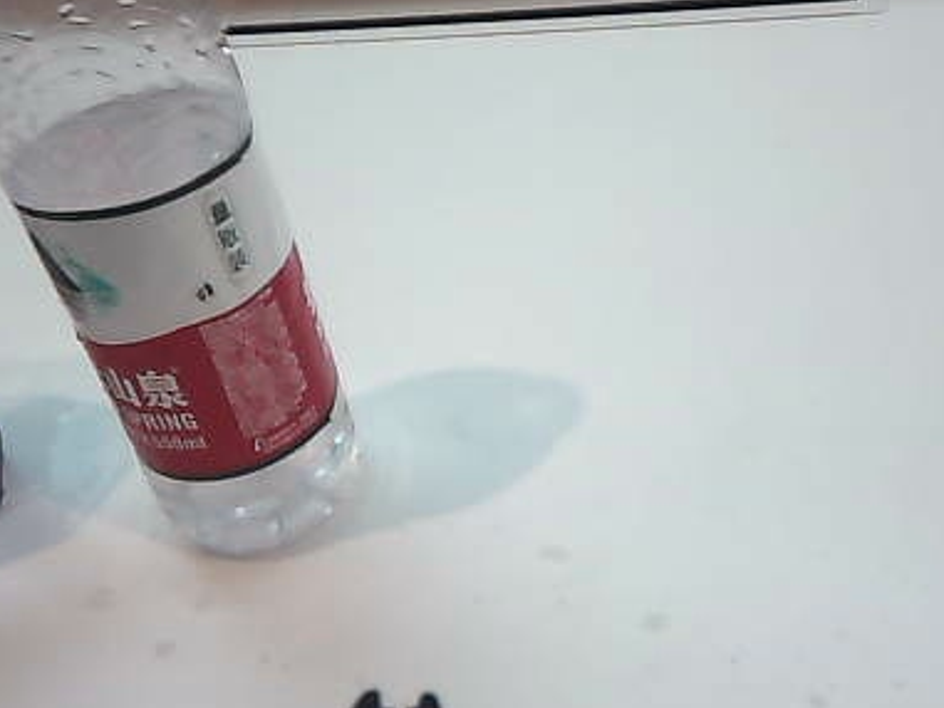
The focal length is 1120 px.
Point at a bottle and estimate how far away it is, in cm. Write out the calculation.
Pixel: (105, 95)
Edges: (0, 180), (237, 72)
Span in pixels = √((237 − 0)² + (180 − 72)²) = 260 px
True span ≈ 5.9 cm
Depth = focal length × true span / span in pixels = 1120 × 5.9 / 260 = 25.4 cm
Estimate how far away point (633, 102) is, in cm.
54.1
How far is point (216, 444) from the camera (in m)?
0.31
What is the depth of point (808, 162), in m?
0.47
